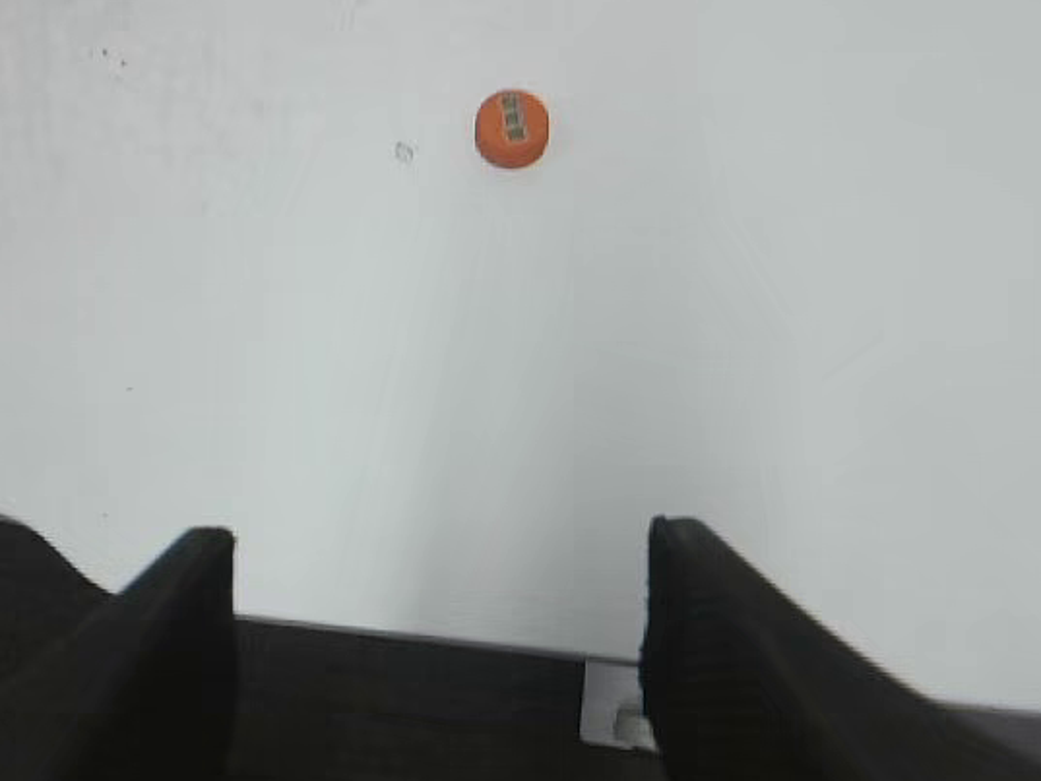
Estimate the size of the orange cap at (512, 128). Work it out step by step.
Physical size ≈ 3.1 cm
Endpoints: (512, 90), (512, 167)
Apparent size = 167 - 90 = 77 px
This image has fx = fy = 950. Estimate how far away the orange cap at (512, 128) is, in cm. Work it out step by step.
Distance from the camera = focal length × physical size / apparent size = 950 × 3.1 / 77 = 38.2 cm
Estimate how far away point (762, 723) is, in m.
0.083
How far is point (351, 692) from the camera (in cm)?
108.9
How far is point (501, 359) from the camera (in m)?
0.348
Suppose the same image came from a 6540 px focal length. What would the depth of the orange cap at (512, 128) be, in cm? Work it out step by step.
Distance from the camera = focal length × physical size / apparent size = 6540 × 3.1 / 77 = 263.3 cm
